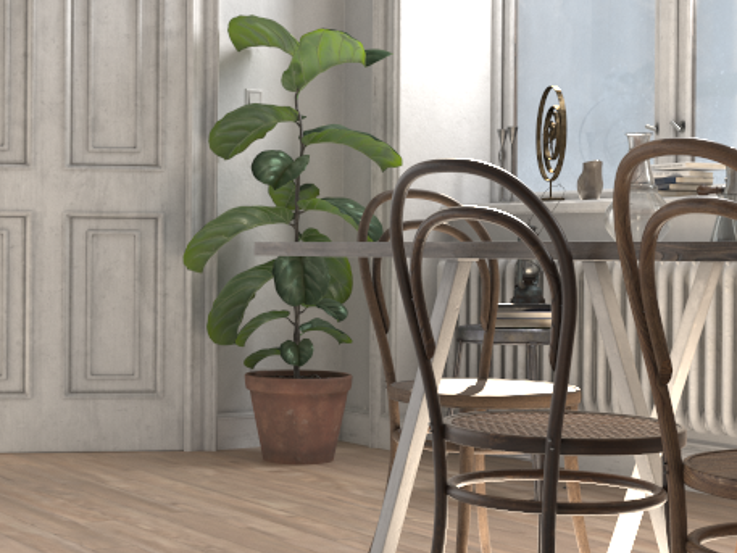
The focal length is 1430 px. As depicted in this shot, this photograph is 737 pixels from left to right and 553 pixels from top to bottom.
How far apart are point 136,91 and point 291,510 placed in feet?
6.23

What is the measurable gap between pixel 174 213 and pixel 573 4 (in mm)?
1694

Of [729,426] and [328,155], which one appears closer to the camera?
[729,426]

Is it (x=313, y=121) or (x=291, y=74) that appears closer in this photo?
(x=291, y=74)

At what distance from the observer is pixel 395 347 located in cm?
550

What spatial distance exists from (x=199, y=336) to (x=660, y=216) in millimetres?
3481

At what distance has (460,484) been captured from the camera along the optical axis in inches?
107

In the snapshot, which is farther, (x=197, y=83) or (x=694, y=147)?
(x=197, y=83)

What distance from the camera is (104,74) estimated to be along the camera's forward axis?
5.29m

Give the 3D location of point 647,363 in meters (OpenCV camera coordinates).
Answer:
(0.42, 0.13, 2.20)

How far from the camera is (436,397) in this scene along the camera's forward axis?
2.62m

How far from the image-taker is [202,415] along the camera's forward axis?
539cm

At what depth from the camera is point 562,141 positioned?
5.12m

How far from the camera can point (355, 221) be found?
16.4 feet

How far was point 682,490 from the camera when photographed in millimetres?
2171

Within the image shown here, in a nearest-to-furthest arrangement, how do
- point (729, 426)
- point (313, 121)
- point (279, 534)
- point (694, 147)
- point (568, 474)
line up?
point (694, 147)
point (568, 474)
point (279, 534)
point (729, 426)
point (313, 121)

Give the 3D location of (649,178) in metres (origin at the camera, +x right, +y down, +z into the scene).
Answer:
(0.55, -0.19, 2.87)

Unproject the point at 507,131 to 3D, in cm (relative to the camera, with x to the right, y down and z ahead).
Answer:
(53, -56, 555)

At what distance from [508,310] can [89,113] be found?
1796 mm

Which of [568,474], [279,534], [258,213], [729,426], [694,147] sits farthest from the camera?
[258,213]

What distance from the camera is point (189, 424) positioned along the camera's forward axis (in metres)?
5.36

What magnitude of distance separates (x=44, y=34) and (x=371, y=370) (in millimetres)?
1781

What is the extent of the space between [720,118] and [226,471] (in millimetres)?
2051
